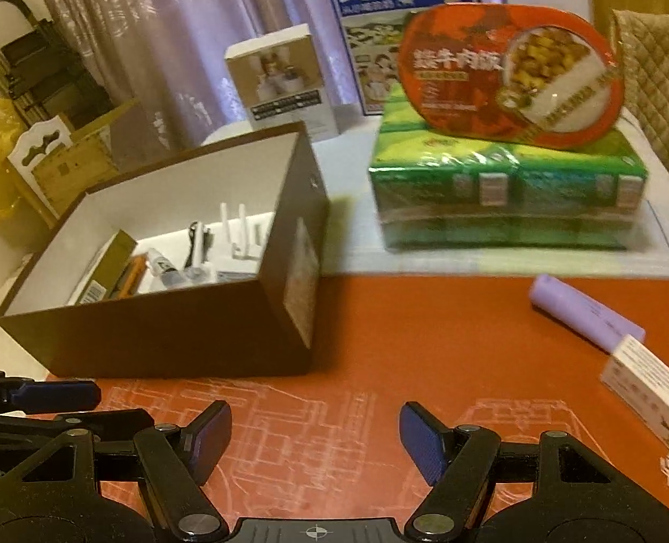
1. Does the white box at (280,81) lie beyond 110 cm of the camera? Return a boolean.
False
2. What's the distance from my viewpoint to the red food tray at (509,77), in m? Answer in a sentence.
The distance between the lens and the red food tray at (509,77) is 0.301 m.
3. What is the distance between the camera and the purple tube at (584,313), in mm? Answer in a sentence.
Seen from the camera, the purple tube at (584,313) lies at a depth of 279 mm.
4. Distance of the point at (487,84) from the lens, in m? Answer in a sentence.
The camera is separated from the point at (487,84) by 0.315 m.
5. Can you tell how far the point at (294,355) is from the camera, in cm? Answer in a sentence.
In this image, the depth of the point at (294,355) is roughly 31.4 cm.
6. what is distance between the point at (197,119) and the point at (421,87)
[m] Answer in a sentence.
The estimated distance from the point at (421,87) to the point at (197,119) is 1.659 m.
